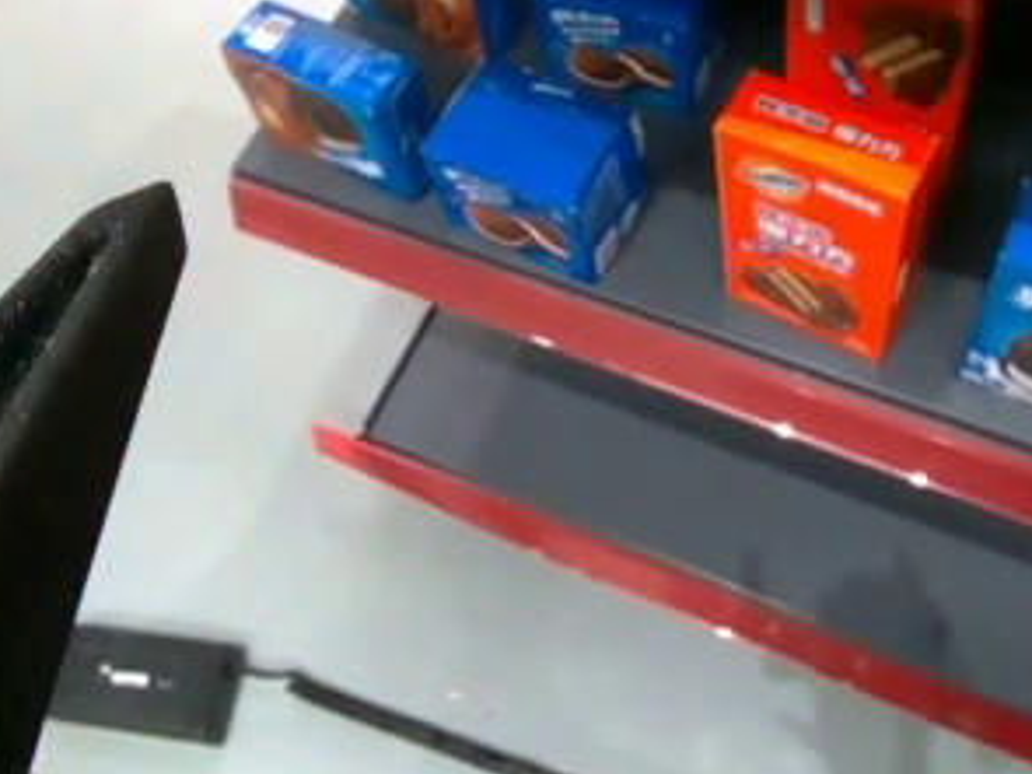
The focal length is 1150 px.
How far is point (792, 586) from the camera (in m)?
1.053
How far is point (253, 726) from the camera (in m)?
1.143
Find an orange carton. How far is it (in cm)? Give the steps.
Location: (827, 166)
Edge pixels: (719, 180), (916, 252)
Apparent span = √((916 - 719)² + (252 - 180)²) = 210 px
Actual span ≈ 10.6 cm
Distance from the camera = focal length · actual span / apparent span = 1150 · 10.6 / 210 = 58.0 cm
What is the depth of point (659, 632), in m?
1.112
